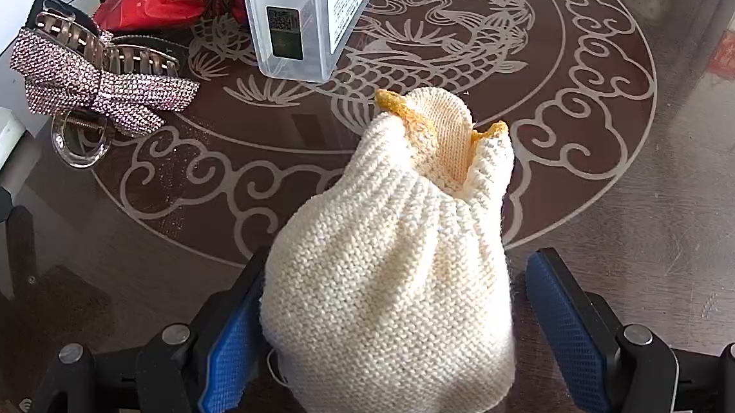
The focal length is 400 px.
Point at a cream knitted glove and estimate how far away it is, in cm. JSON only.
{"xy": [390, 321], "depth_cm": 7.5}
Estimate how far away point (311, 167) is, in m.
0.149
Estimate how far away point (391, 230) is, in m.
0.088
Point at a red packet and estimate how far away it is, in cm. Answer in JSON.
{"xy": [165, 2], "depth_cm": 17.0}
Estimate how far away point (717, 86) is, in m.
0.184
